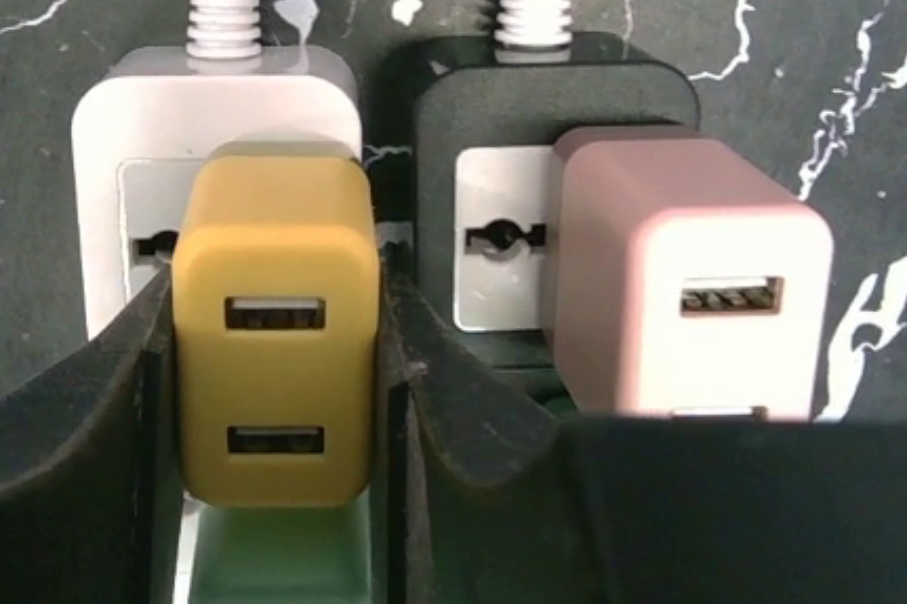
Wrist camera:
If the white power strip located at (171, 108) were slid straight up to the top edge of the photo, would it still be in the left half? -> yes
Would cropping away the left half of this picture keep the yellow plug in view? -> no
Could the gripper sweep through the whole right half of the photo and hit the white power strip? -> no
